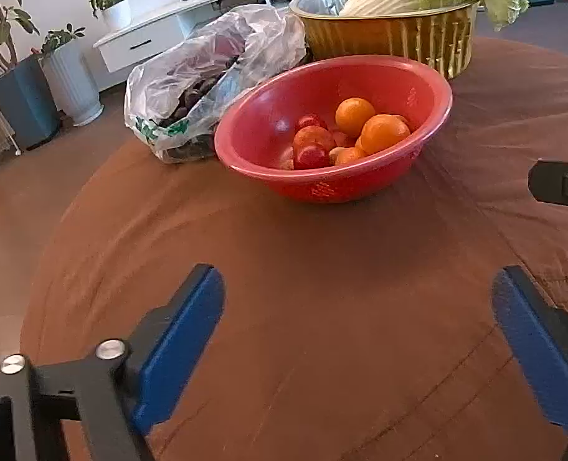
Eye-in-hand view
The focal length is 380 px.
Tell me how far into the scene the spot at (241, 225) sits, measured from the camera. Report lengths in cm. about 31.3 centimetres
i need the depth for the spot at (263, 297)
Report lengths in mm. about 257 millimetres
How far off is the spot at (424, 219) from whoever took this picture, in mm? about 259 millimetres
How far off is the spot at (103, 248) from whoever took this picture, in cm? about 34.8 centimetres
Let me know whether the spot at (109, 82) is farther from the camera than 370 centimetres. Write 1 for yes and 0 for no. 0
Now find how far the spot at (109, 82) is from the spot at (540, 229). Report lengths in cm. about 261.3 centimetres
